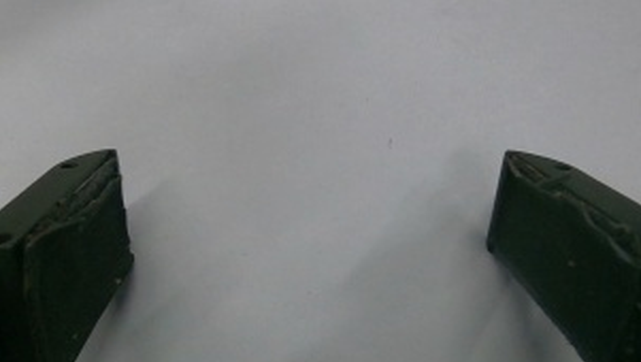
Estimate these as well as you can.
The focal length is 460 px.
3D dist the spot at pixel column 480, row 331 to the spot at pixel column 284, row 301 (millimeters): 41
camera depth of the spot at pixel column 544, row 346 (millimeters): 98
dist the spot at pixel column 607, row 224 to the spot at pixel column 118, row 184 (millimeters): 80
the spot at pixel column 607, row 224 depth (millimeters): 70
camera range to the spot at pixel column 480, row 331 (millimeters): 98
